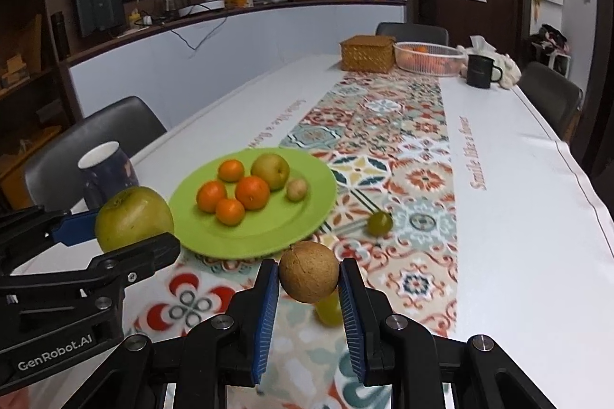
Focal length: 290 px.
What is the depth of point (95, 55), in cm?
75.8
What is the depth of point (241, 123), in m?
0.604
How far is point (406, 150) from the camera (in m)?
0.460
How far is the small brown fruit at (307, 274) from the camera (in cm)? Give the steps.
True size ≈ 2.4 cm
Opposite edges: (306, 303), (310, 242)
Apparent size = √((310 - 306)² + (303 - 242)²) = 61 px
Distance = focal length × true size / apparent size = 290 × 2.4 / 61 = 11.4 cm
